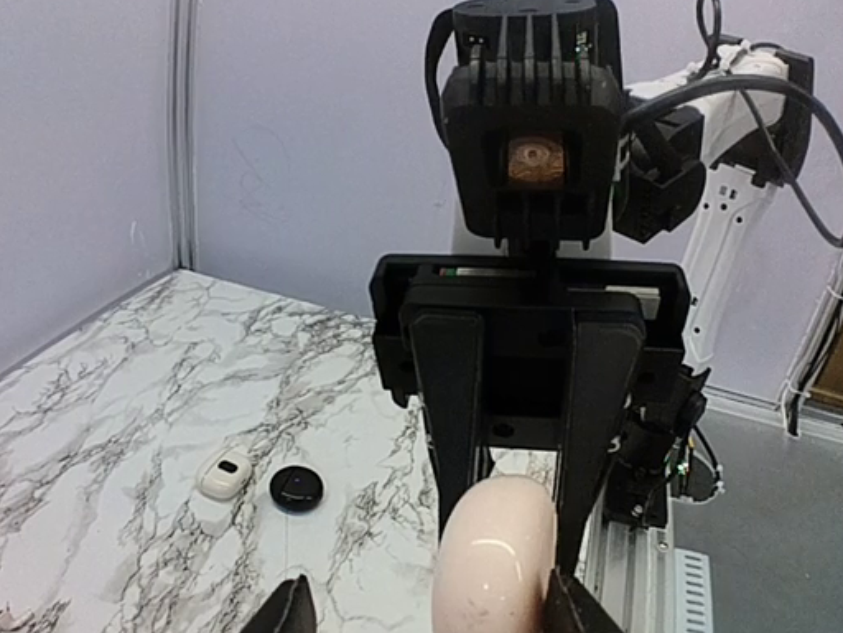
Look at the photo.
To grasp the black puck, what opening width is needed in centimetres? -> 4.9
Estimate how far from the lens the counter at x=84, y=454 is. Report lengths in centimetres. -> 49.0
